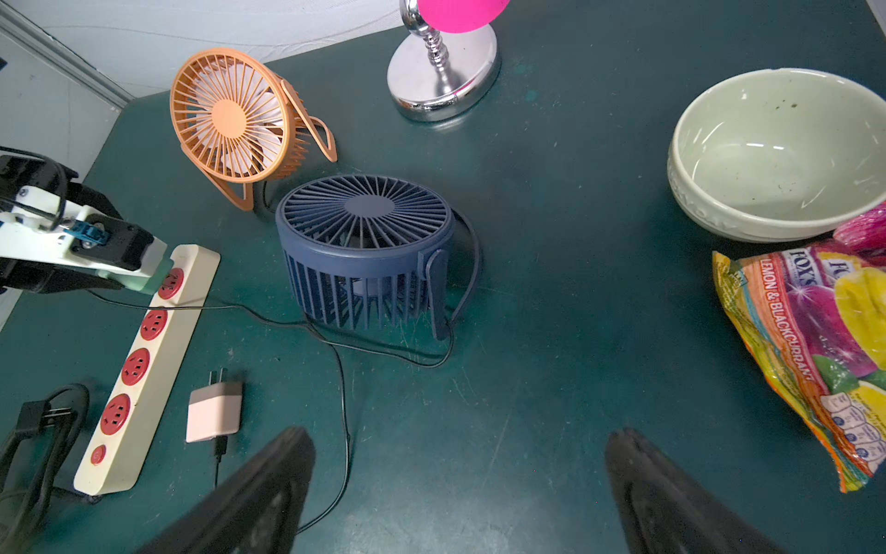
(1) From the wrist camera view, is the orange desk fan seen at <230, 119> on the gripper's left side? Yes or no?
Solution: Yes.
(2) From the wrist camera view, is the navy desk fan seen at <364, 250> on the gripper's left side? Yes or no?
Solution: Yes.
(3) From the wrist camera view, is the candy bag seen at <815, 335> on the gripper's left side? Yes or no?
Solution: No.
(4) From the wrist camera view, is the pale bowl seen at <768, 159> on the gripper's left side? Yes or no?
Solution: No.
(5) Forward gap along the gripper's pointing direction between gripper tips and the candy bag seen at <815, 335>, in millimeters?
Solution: 76 mm.
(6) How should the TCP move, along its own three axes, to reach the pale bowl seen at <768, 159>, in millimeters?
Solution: Right: 242 mm, up: 52 mm, forward: 191 mm.
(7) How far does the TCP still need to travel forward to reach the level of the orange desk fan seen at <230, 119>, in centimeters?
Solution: 31.1 cm.
